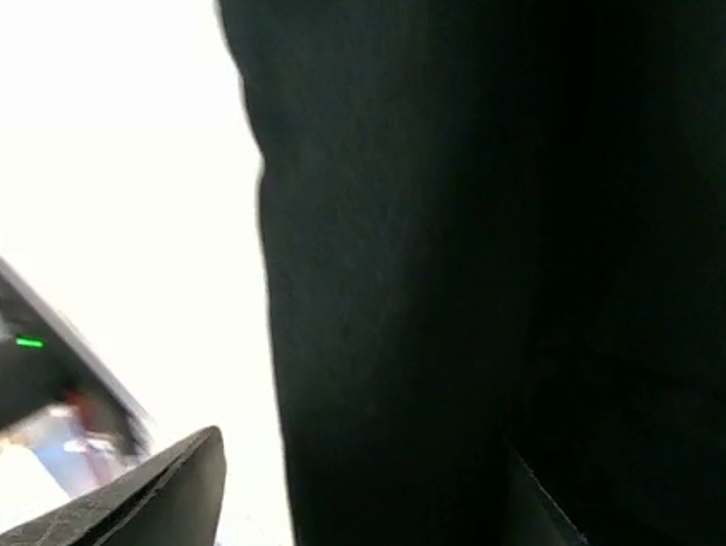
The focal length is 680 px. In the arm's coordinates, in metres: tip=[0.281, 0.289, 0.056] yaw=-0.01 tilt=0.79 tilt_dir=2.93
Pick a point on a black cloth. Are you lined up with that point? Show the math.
Black cloth: pixel (589, 197)
Going straight down, the gripper lands at: (453, 369)
Error right in the image: about 0.026 m
Error up in the image: about 0.058 m
Image right, in the arm's axes = (cos(yaw), sin(yaw)) = (cos(-0.01), sin(-0.01)) = (1.000, -0.010)
Image up, in the arm's axes = (-sin(yaw), cos(yaw)) = (0.010, 1.000)
Move = error right * image right + error up * image up = 0.026 * (1.000, -0.010) + 0.058 * (0.010, 1.000) = (0.027, 0.058) m
New position = tip + move = (0.281, 0.289) + (0.027, 0.058) = (0.308, 0.347) m
Distance to move = sqrt(0.027^2 + 0.058^2) = 0.064 m
Lined up (within 0.02 m)? 0.064 >= 0.02, so no
